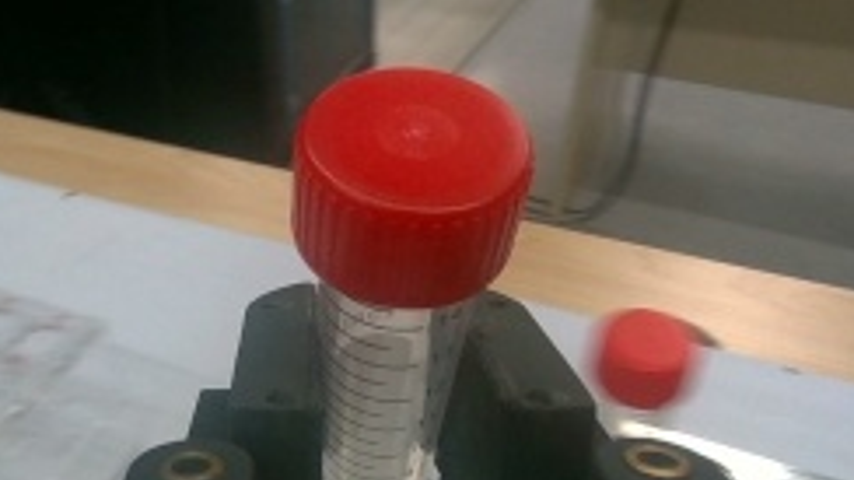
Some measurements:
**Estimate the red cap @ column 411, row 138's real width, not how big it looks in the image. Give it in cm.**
About 1.9 centimeters, judging by the image.

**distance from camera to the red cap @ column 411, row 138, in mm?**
Roughly 61 millimeters.

